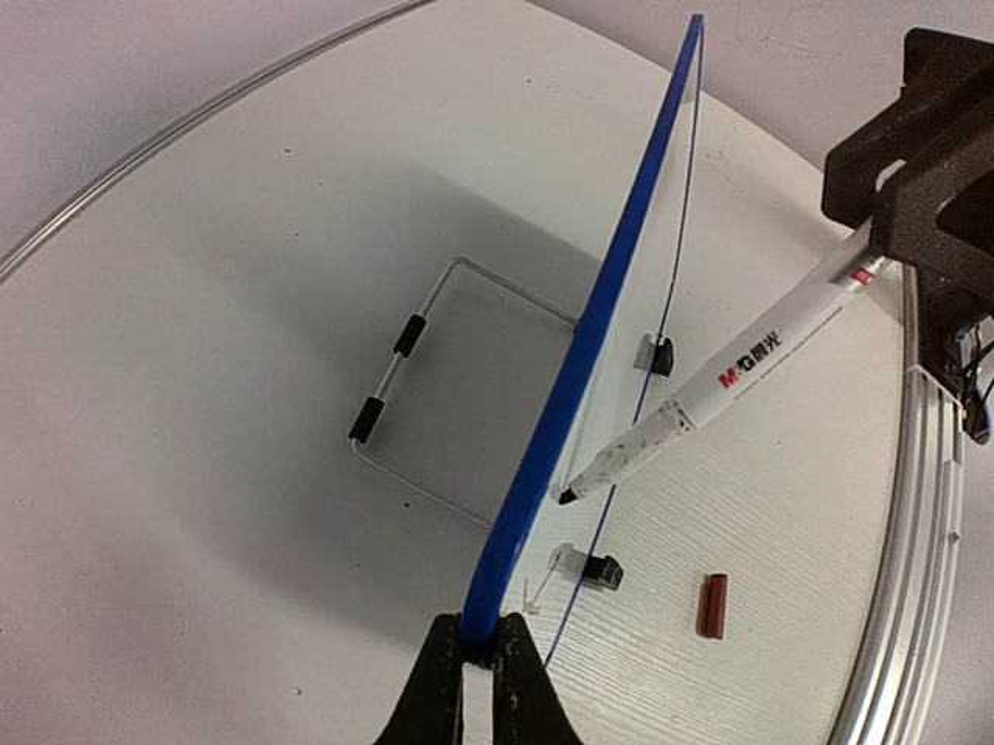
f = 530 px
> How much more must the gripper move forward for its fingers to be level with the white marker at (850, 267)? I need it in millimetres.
around 25 millimetres
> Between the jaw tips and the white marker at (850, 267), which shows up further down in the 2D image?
the jaw tips
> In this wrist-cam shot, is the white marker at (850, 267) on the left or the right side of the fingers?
right
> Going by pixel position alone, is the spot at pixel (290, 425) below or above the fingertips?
above
